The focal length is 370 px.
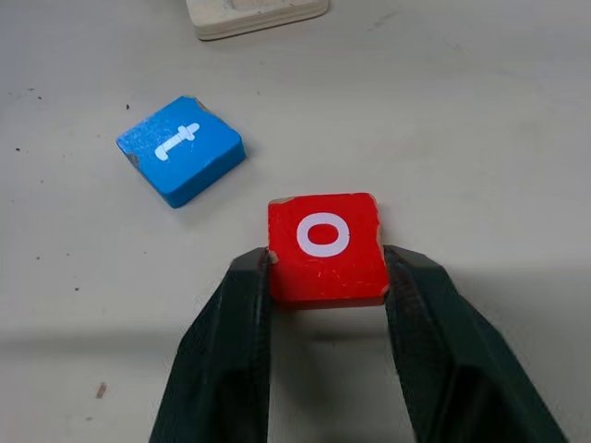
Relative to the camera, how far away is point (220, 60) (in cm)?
14.7

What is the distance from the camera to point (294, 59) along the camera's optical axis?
0.14 metres

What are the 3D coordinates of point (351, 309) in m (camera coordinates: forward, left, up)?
(0.098, -0.016, -0.023)

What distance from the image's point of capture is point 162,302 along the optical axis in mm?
101

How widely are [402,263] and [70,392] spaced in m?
0.09

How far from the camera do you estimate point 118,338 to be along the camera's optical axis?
97 mm

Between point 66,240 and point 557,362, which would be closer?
point 557,362

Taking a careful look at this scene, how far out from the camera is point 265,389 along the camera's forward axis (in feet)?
0.23

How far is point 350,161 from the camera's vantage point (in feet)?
0.39

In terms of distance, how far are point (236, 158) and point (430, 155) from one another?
0.204 ft

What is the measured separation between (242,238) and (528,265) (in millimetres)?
80

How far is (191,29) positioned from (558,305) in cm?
16.8

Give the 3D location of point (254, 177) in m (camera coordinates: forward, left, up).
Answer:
(0.118, 0.012, 0.014)

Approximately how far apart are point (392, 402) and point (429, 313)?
0.03 metres

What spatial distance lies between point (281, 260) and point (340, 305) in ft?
0.07

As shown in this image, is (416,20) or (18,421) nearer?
(18,421)

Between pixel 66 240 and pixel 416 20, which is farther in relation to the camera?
pixel 416 20

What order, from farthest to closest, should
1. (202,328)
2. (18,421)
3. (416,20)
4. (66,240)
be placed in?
(416,20)
(66,240)
(18,421)
(202,328)

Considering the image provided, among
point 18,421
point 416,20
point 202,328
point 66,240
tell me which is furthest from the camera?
point 416,20

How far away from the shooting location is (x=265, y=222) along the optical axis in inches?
4.38

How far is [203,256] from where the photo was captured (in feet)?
0.35

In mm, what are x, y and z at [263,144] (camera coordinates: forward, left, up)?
(125, 10, 27)

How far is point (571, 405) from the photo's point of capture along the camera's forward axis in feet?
0.27
